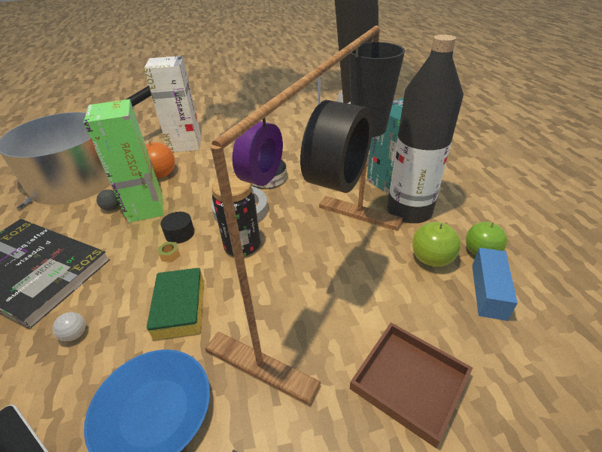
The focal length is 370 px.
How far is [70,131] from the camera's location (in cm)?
88.0

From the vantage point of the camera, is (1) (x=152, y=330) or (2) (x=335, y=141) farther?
(1) (x=152, y=330)

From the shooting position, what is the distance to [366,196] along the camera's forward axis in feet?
2.54

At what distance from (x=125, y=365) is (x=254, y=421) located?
0.18 metres

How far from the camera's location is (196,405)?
44.8 centimetres

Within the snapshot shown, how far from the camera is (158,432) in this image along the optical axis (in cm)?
43.5

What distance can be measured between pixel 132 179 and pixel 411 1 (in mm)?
2140

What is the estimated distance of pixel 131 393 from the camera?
47.0 cm

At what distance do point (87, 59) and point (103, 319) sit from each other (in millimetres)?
1401

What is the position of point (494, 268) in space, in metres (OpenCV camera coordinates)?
(0.289, 0.063, 0.559)

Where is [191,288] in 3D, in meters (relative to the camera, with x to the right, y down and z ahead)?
(-0.164, 0.094, 0.561)

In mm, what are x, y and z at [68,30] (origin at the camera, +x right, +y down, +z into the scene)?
(-1183, -995, 1907)

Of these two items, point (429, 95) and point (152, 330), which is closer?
point (152, 330)

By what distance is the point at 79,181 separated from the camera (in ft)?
2.53

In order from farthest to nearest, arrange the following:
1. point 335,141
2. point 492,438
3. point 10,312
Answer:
1. point 10,312
2. point 492,438
3. point 335,141

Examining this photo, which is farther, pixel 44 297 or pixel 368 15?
pixel 368 15

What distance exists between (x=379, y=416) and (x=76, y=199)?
719mm

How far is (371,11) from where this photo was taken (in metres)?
0.68

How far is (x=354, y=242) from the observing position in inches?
26.40

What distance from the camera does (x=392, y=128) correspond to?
0.69 meters

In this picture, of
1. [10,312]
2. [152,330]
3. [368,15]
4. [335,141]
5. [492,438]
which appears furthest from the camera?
[368,15]

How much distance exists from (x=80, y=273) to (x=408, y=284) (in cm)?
53.0

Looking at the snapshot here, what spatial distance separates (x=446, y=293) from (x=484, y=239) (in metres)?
0.11
